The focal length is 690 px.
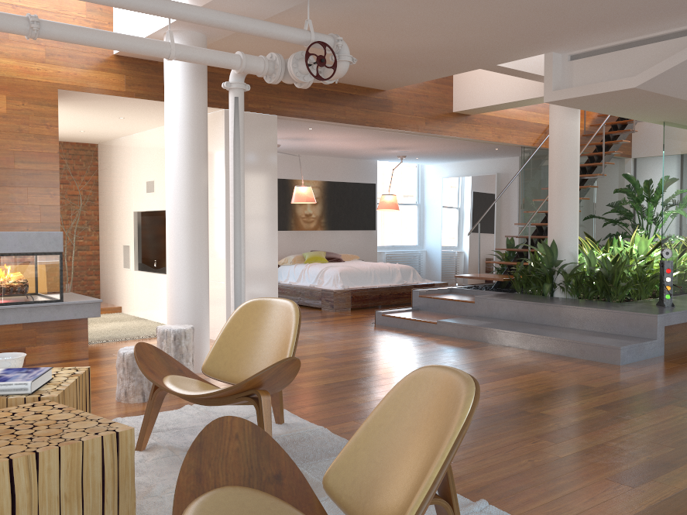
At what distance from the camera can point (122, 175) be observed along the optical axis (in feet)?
28.8

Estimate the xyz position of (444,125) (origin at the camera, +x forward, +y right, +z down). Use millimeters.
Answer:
(8509, 1262, -1646)

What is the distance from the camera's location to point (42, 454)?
1.91 meters

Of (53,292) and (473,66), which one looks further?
(473,66)

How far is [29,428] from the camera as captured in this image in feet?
7.00

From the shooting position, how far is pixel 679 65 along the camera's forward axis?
5267 mm

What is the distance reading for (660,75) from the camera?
538cm

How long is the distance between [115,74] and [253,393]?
3862 mm

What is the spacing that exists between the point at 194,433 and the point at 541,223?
20.7 feet

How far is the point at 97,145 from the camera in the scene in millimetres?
9466

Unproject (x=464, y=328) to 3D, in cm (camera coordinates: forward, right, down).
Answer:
(693, 122, 72)

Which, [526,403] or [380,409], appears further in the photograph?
[526,403]

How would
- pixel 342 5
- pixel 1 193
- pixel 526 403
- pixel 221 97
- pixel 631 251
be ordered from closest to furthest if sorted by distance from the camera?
pixel 526 403 → pixel 342 5 → pixel 1 193 → pixel 221 97 → pixel 631 251

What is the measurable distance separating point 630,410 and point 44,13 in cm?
530

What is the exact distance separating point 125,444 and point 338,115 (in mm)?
5803

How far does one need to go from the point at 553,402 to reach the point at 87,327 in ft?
12.7

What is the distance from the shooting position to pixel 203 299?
5.39 meters

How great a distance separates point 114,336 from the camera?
6.99 meters

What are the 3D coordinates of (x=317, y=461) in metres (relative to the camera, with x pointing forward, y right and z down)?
(3.31, -0.13, 0.98)

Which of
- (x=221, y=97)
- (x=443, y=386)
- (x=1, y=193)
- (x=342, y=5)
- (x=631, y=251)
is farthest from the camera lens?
(x=631, y=251)

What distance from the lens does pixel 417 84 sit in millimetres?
8188

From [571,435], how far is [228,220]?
404cm

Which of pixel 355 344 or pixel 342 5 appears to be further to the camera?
pixel 355 344
